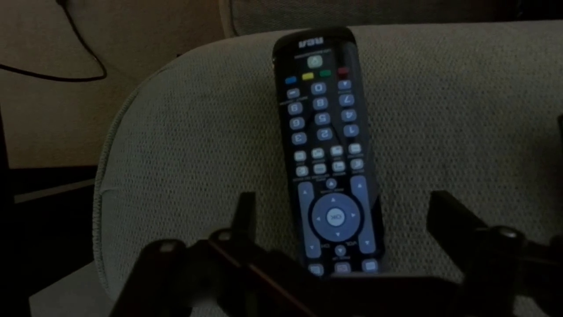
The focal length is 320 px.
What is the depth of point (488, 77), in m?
0.206
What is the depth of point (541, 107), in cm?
19.2
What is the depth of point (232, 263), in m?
0.100
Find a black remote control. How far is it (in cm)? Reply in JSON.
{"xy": [323, 111], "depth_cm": 18.0}
